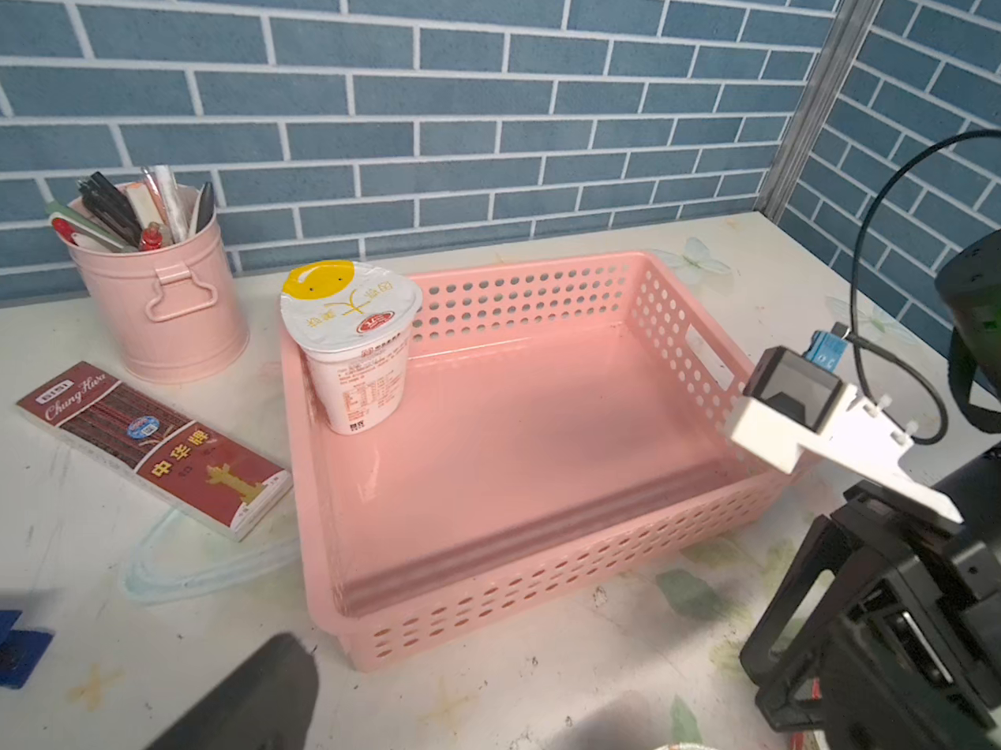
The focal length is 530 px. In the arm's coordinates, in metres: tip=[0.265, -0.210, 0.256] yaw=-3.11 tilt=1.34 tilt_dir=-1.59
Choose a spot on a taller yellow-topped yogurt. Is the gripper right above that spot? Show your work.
Taller yellow-topped yogurt: pixel (353, 345)
Going straight down, the gripper lands: below the picture
Error right in the picture: about -0.107 m
Error up in the picture: about 0.217 m
Picture right, in the arm's axes = (cos(yaw), sin(yaw)) = (cos(-3.11), sin(-3.11)) = (-1.000, -0.032)
Picture up, in the arm's axes = (-sin(yaw), cos(yaw)) = (0.032, -1.000)
Move = error right * picture right + error up * picture up = -0.107 * (-1.000, -0.032) + 0.217 * (0.032, -1.000) = (0.114, -0.214) m
Target = tip + move = (0.265, -0.210) + (0.114, -0.214) = (0.379, -0.424) m
Length of the move = sqrt(0.114^2 + (-0.214)^2) = 0.242 m
Lined up (within 0.02 m)? 0.242 >= 0.02, so no
